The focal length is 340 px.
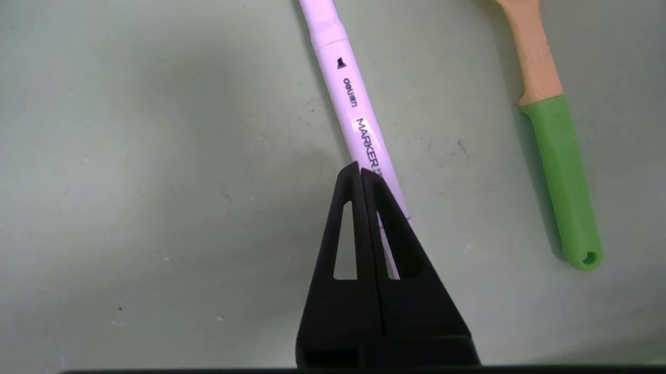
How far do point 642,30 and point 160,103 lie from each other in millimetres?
221

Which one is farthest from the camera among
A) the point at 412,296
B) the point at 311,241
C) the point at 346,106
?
the point at 311,241

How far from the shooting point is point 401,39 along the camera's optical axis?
15.2 cm

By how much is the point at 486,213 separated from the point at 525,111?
0.156 ft

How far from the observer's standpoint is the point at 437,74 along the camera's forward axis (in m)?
0.152

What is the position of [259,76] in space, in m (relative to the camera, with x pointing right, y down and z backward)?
(-0.034, -0.053, -0.157)

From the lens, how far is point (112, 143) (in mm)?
162

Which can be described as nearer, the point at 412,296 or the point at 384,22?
the point at 412,296

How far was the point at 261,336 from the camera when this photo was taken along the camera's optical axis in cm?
16.2

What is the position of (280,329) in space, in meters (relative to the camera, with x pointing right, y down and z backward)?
(-0.025, 0.068, -0.162)

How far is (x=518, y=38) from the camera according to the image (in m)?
0.138

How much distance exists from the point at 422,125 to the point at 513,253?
0.072m

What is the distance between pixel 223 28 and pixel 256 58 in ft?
0.071

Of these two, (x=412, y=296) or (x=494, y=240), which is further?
(x=494, y=240)

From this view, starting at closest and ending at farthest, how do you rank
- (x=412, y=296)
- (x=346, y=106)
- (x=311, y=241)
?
(x=412, y=296) < (x=346, y=106) < (x=311, y=241)

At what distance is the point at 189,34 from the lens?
0.158m

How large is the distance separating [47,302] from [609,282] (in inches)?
10.71

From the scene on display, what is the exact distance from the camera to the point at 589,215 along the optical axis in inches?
5.54

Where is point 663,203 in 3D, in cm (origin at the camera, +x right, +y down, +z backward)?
(14.8, 0.6, -14.9)

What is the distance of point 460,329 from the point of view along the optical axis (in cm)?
7.1

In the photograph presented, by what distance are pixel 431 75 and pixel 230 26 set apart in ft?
0.316

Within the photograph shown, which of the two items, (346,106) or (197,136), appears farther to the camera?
(197,136)

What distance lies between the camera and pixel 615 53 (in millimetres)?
147
